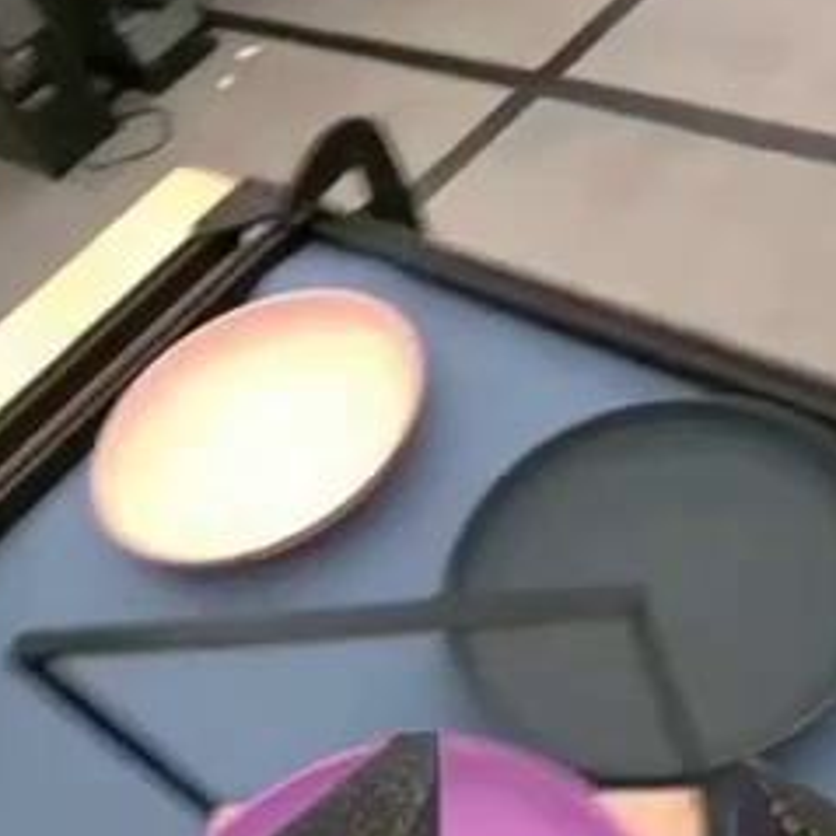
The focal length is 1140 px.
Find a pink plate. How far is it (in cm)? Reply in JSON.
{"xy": [260, 421], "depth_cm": 64.6}
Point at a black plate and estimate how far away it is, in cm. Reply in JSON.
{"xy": [694, 501], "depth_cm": 51.7}
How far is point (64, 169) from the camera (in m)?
2.772
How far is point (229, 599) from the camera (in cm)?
58.1
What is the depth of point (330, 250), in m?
0.728
